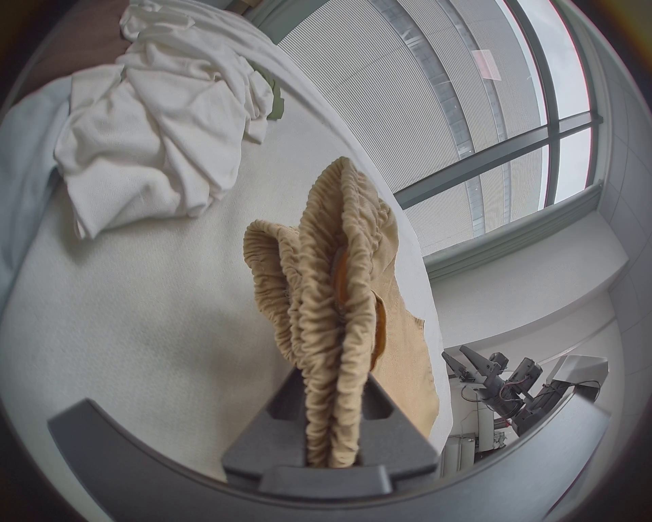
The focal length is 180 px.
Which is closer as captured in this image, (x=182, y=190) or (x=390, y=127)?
(x=182, y=190)

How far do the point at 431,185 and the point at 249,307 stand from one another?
1.450m

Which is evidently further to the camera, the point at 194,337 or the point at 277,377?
the point at 277,377

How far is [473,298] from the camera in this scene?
1.443 metres

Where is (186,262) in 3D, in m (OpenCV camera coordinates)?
(-0.082, 0.000, 0.087)

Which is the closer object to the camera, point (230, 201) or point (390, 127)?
point (230, 201)

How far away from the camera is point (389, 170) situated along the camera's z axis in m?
1.148

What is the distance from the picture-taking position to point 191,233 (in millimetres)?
94

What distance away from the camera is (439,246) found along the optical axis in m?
1.655

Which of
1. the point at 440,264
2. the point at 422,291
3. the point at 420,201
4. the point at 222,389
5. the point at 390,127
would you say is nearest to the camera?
the point at 222,389

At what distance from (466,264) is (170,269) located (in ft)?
6.951

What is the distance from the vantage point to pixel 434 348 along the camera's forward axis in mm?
556

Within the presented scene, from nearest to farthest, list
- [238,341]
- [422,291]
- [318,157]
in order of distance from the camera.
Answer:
[238,341] < [318,157] < [422,291]

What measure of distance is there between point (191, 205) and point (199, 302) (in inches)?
2.26

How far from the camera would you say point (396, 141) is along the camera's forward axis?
0.978 m

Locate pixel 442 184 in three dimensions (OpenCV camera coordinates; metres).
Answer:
(0.851, -0.559, 1.069)

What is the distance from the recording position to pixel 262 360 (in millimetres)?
103

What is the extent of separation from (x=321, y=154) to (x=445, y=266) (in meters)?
1.824

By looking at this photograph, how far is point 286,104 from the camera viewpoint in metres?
0.260

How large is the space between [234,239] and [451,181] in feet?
4.762

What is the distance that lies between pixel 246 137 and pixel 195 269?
0.497ft

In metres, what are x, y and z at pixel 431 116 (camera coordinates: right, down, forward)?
(0.675, -0.928, 0.808)

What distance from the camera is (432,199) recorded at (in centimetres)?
122.0
